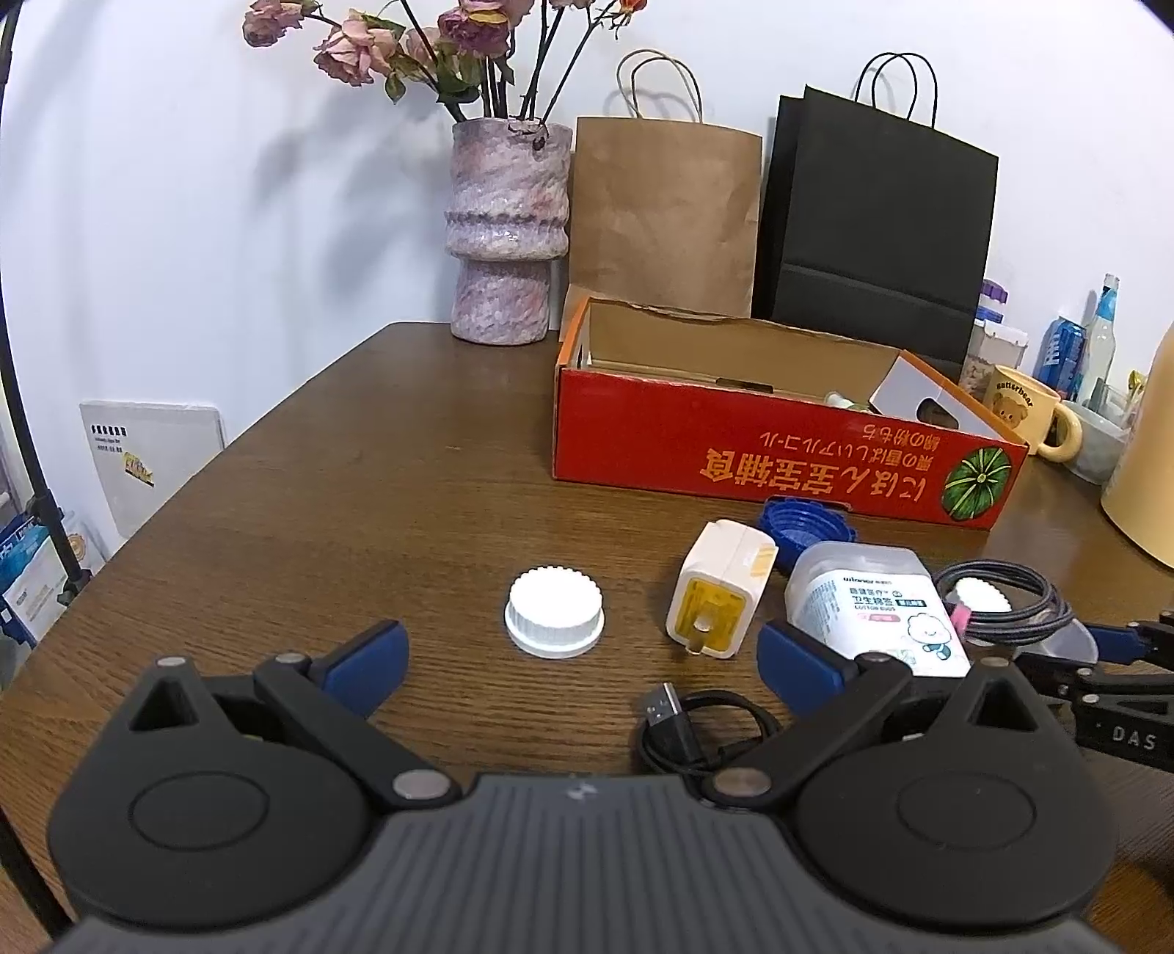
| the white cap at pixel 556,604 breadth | 3.9 centimeters |
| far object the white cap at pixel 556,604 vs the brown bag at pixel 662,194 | The brown bag |
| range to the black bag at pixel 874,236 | 47.1 centimeters |
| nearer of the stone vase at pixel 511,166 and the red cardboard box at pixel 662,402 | The red cardboard box |
